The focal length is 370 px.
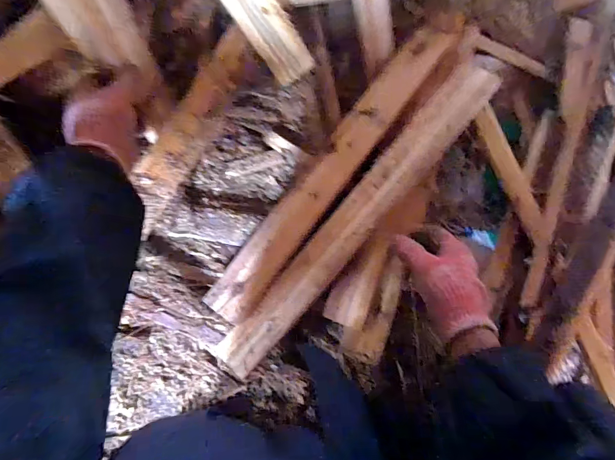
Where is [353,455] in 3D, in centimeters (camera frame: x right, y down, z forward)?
(6.1, 29.9, 48.9)

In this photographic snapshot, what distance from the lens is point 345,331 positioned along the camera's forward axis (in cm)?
45.4

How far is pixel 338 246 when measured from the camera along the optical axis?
1.482ft

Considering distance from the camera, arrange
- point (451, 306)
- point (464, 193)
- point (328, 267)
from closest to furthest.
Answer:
point (451, 306) < point (328, 267) < point (464, 193)

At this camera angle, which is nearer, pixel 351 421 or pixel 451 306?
pixel 451 306

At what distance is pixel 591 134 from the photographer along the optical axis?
508 millimetres

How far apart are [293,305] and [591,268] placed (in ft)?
1.234

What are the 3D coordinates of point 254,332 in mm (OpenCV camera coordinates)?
(-64, 124, 446)

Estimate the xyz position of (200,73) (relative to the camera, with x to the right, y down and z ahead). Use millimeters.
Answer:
(-134, -196, 465)

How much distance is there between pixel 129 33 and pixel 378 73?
315 mm

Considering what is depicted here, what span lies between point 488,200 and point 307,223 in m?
0.296

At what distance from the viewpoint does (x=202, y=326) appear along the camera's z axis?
1.510 feet

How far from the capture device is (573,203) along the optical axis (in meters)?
0.491

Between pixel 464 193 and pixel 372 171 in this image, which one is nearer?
pixel 372 171

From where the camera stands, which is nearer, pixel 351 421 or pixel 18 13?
pixel 18 13

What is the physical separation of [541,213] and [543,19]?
0.338m

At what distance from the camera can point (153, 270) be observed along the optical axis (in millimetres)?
490

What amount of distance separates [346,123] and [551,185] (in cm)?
28.8

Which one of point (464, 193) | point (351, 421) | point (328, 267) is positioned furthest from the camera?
point (464, 193)

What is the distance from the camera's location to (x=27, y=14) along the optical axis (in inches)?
15.11

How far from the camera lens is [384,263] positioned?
0.464 meters

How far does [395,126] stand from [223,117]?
227 millimetres

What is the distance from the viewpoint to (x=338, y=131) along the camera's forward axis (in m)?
0.497
